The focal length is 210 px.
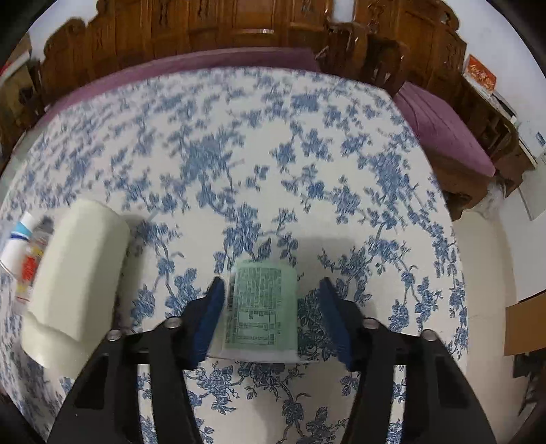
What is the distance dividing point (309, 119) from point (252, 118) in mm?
82

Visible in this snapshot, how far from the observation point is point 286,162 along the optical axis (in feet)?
0.75

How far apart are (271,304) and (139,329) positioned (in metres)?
0.13

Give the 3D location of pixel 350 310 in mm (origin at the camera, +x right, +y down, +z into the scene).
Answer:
(35, 35, 84)

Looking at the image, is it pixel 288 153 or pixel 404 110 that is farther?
pixel 404 110

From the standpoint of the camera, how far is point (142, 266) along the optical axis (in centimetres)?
16.7

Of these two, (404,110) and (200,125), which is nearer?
(200,125)

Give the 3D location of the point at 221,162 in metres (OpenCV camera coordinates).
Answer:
(-0.057, -0.076, 0.223)

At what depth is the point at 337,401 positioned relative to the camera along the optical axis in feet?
0.41

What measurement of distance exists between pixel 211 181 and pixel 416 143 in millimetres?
333

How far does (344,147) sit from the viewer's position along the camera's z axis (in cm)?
24.6

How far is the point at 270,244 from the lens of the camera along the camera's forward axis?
184 millimetres

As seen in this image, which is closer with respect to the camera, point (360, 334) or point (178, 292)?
point (360, 334)

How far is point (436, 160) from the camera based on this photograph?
0.52 metres

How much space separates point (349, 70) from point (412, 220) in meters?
0.43

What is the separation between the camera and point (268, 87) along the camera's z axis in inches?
12.10

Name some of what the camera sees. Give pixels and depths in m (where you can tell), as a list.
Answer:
- small green-labelled cup (260, 307): 0.115 m
- tumbler (78, 277)

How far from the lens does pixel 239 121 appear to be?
0.846 ft
